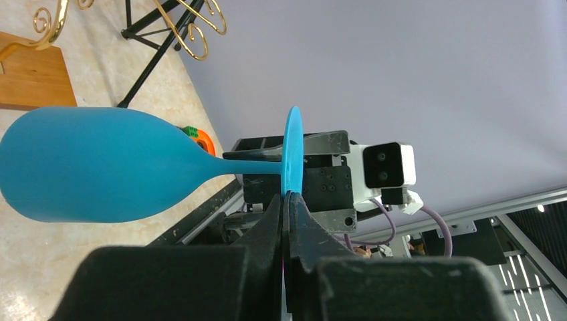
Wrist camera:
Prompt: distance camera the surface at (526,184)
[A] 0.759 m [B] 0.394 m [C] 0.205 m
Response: [A] 0.759 m

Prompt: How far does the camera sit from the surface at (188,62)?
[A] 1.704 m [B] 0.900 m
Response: [B] 0.900 m

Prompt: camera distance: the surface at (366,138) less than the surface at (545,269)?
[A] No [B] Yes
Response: [B] Yes

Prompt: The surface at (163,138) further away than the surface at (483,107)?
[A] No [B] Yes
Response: [A] No

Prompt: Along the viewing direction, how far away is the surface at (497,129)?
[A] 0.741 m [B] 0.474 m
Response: [A] 0.741 m

